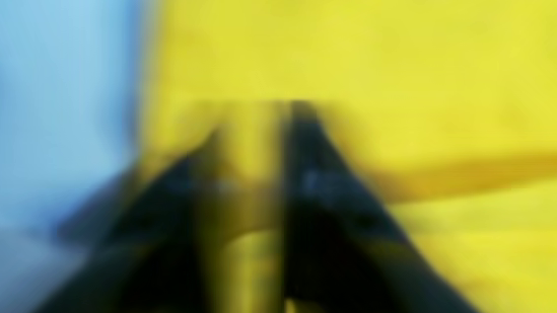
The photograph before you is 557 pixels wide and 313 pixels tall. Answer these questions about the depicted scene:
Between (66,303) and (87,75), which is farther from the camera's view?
(87,75)

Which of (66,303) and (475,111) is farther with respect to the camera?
(475,111)

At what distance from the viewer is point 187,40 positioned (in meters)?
0.20

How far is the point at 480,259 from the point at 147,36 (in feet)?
0.48

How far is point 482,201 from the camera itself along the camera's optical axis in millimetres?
202

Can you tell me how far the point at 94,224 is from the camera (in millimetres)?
207

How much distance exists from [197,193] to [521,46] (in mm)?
158

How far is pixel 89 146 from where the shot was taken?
0.670 ft

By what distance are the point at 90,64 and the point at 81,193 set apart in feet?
0.16

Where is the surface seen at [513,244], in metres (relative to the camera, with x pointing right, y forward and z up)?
(0.086, 0.203, -0.032)

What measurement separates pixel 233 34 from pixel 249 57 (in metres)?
0.01

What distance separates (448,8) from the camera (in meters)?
0.20

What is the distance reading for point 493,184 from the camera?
20.2 cm

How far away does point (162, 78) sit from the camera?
0.20 meters

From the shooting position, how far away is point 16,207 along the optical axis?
205 mm

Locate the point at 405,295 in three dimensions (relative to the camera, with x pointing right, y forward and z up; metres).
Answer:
(0.016, 0.071, -0.018)

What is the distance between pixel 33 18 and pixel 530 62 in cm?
18.1

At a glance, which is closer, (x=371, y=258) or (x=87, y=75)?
(x=371, y=258)

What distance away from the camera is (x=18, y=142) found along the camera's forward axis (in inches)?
7.99

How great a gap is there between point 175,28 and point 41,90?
55 mm

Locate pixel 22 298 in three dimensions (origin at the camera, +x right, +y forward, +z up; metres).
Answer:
(-0.100, 0.210, -0.055)
